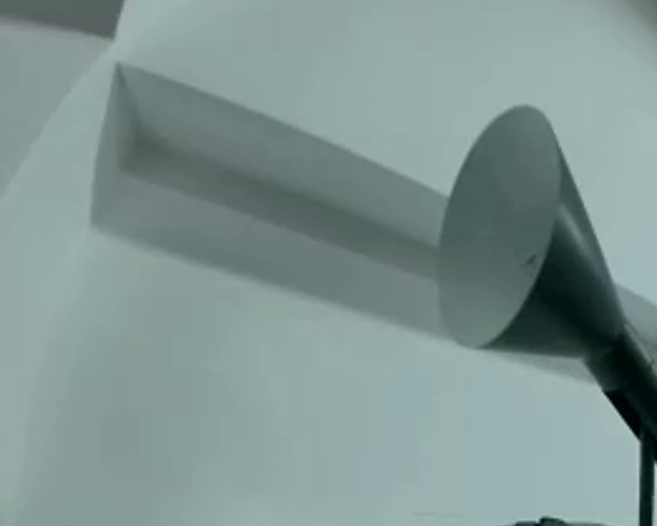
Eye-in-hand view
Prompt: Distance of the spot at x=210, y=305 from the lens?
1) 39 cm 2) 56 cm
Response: 2

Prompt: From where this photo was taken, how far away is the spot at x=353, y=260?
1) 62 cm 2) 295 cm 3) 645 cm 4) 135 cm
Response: 1

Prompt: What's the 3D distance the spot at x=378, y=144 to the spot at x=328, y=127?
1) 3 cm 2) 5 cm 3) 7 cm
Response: 3

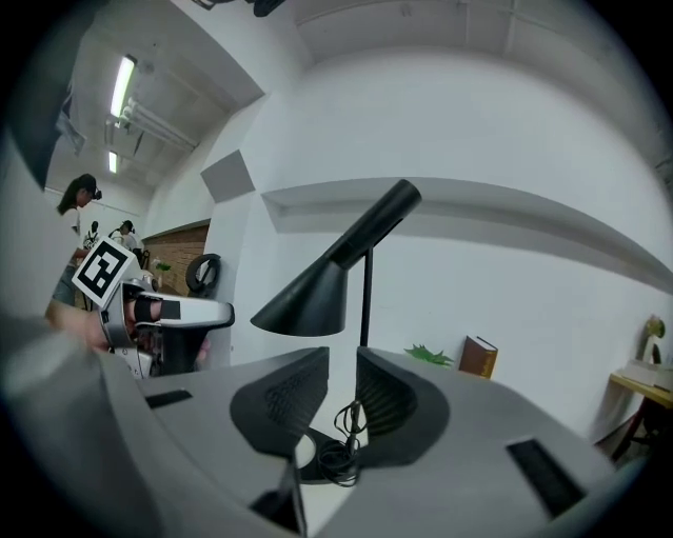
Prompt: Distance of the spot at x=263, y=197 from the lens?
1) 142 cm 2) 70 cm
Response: 2

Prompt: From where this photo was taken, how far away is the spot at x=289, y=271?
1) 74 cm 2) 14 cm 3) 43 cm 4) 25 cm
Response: 1

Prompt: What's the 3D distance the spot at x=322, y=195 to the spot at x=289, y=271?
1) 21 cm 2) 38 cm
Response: 2

